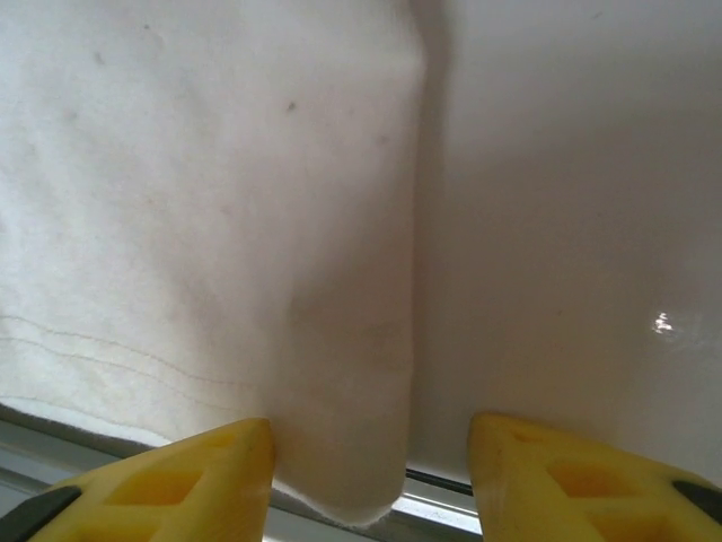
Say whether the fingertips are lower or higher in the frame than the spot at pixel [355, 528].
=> Higher
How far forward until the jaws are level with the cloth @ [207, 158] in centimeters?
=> Around 1.9 centimetres
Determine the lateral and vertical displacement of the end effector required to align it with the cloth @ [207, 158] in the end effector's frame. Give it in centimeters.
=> Left 3.2 centimetres, up 5.4 centimetres
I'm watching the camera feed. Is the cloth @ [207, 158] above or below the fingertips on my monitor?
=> Above
